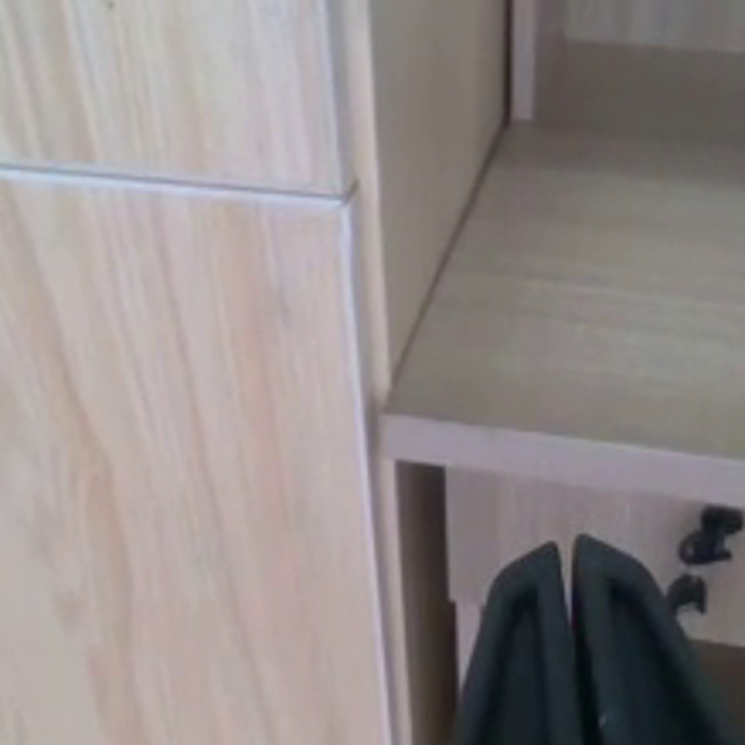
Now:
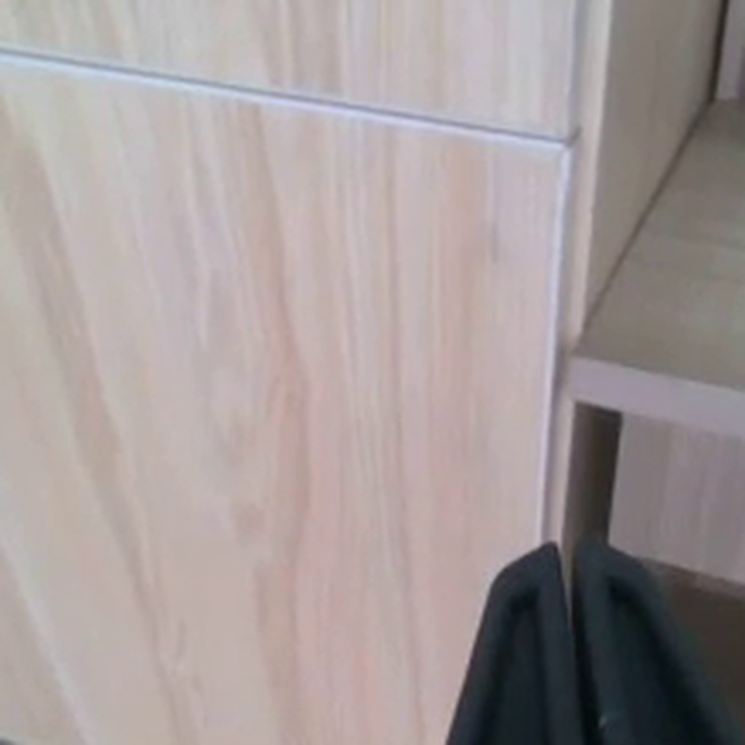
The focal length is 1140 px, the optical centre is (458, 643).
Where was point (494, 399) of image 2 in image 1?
[310, 464]
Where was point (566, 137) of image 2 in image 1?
[342, 193]
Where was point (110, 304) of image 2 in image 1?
out of view
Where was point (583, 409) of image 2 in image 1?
[403, 468]
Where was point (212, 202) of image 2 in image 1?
out of view
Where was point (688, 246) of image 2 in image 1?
[496, 282]
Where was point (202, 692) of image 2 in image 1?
out of view
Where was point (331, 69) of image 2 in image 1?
[79, 139]
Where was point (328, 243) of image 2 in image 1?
[107, 319]
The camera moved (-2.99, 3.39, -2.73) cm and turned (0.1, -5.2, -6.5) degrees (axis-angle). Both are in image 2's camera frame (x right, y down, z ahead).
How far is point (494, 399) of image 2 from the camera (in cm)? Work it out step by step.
In image 1: (310, 464)
Lens distortion: small
Corrected for the turn = (310, 464) rotated by (-0.1, 5.2, 6.5) degrees = (435, 458)
Parallax in x = 435 - 494 = -59 px
Pixels from centre = 435 - 458 = -23 px
Depth = (focal length · move right - pixels from centre · move ahead) / parallax = (1140 · (-2.99) - (-23) · (-2.73)) / (-59) = (-3408.6 - 62.79) / (-59) = -3471.39 / (-59) = 58.8 cm
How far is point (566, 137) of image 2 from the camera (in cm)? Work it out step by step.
In image 1: (342, 193)
Lens distortion: small
Corrected for the turn = (342, 193) rotated by (-0.1, 5.2, 6.5) degrees = (497, 192)
Parallax in x = 497 - 566 = -69 px
Pixels from centre = 497 - 458 = 39 px
Depth = (focal length · move right - pixels from centre · move ahead) / parallax = (1140 · (-2.99) - 39 · (-2.73)) / (-69) = (-3408.6 - (-106.47)) / (-69) = -3302.13 / (-69) = 47.9 cm
